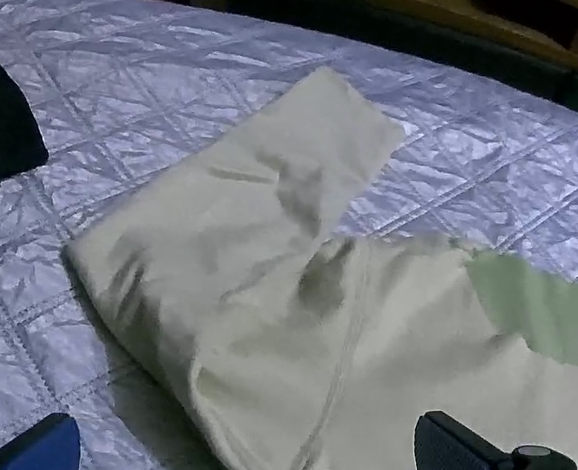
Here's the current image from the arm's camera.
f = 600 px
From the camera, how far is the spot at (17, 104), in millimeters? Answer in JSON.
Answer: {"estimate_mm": 326}
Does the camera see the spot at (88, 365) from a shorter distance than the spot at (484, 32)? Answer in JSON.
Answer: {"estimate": true}
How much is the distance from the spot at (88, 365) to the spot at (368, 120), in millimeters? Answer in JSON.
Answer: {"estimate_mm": 257}
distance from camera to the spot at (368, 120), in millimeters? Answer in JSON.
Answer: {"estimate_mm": 415}
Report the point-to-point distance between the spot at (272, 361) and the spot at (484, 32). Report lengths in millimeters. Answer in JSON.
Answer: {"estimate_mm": 807}
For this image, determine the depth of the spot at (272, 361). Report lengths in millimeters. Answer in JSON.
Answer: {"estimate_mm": 285}
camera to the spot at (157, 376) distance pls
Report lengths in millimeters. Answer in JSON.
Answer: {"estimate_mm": 261}
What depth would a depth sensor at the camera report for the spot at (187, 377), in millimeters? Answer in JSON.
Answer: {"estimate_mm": 234}
